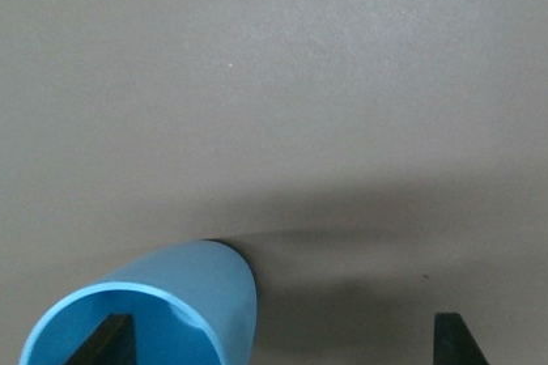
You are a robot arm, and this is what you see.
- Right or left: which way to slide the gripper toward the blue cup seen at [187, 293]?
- left
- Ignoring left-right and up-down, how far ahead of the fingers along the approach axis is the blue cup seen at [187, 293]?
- approx. 14 mm
